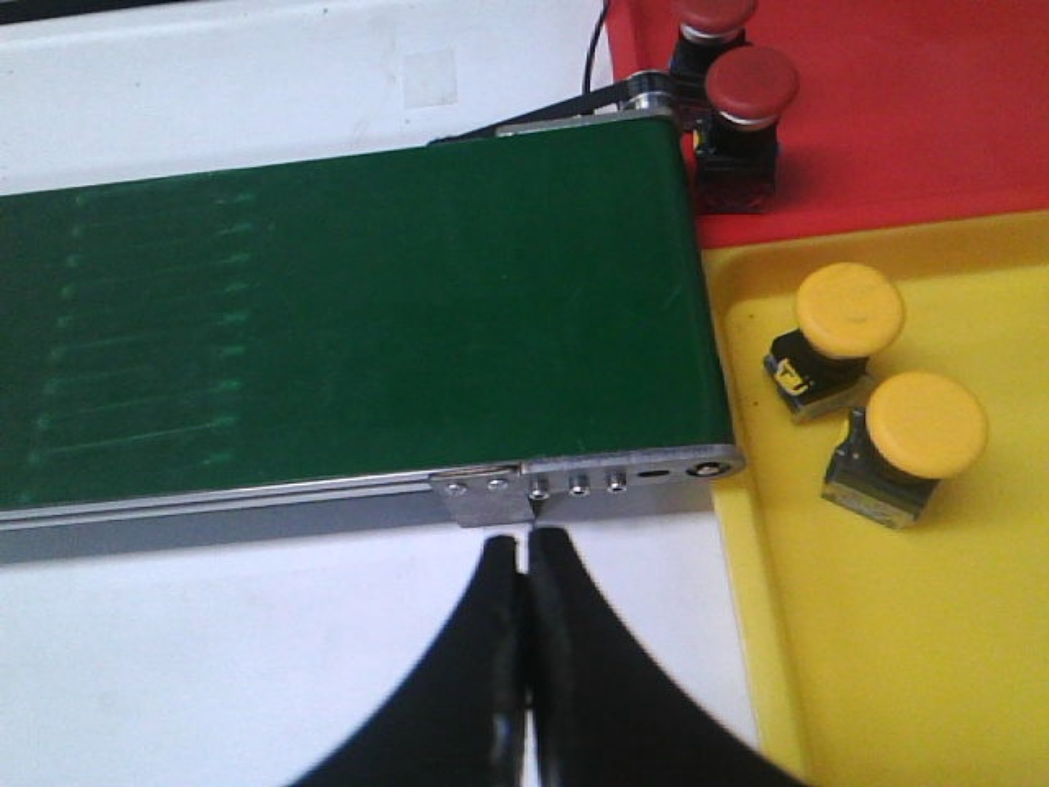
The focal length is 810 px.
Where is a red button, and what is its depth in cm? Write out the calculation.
Position in the image: (751, 82)
Edge pixels: (707, 83), (799, 83)
Size in pixels = 799 - 707 = 92 px
Physical size ~ 3.7 cm
Distance from the camera = focal length * physical size / size in pixels = 810 * 3.7 / 92 = 32.6 cm
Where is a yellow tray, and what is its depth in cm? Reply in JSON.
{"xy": [897, 643], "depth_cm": 31.3}
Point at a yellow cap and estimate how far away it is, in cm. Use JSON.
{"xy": [926, 425], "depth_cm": 27.1}
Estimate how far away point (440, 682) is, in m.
0.08
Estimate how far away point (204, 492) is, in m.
0.30
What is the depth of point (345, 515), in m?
0.36
